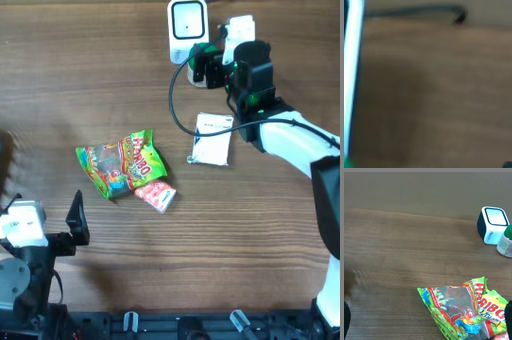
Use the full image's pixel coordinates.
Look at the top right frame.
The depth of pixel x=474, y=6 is 0.324 metres.
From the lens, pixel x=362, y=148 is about 0.252 metres away.
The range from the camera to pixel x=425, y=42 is 0.319 metres.
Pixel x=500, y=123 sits 0.280 metres from the camera.
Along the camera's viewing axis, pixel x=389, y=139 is 0.258 metres out.
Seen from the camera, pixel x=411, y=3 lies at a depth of 0.322 metres.
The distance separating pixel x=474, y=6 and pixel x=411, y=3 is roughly 0.052 metres.
